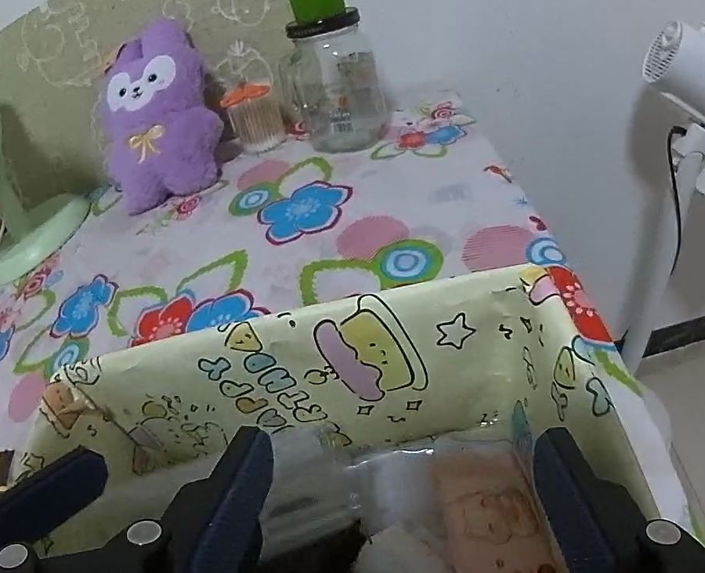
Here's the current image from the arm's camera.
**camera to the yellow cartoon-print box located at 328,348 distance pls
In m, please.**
Roughly 0.164 meters from the viewpoint.

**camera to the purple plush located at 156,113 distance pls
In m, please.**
Roughly 0.465 meters from the viewpoint.

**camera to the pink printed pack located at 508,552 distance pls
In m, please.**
Roughly 0.149 meters from the viewpoint.

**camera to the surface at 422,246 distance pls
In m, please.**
Roughly 0.336 meters from the viewpoint.

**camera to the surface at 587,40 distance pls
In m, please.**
Roughly 0.535 meters from the viewpoint.

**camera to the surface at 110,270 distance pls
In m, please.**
Roughly 0.428 meters from the viewpoint.

